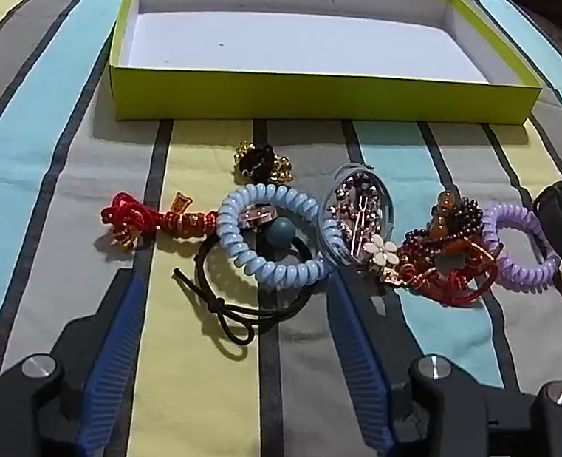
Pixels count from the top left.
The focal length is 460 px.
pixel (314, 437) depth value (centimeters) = 14.8
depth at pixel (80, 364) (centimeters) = 7.9
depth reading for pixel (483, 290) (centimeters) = 18.9
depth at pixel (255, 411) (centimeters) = 15.2
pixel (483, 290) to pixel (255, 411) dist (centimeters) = 11.1
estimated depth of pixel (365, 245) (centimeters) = 18.9
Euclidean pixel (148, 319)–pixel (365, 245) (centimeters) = 9.3
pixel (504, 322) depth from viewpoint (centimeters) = 18.8
